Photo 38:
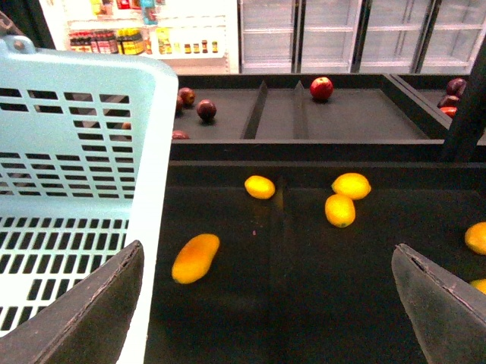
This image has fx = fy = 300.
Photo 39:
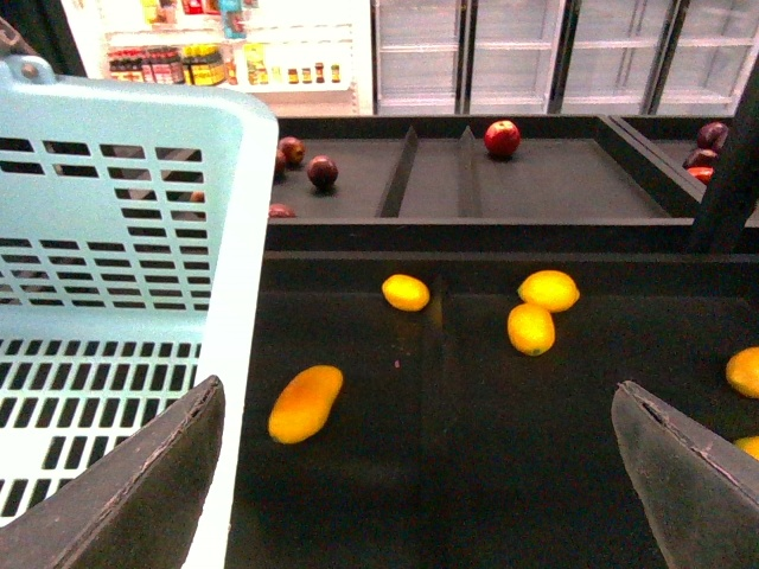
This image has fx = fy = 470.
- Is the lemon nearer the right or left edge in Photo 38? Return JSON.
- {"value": "right"}
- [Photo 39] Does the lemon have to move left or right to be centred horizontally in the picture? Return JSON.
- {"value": "left"}
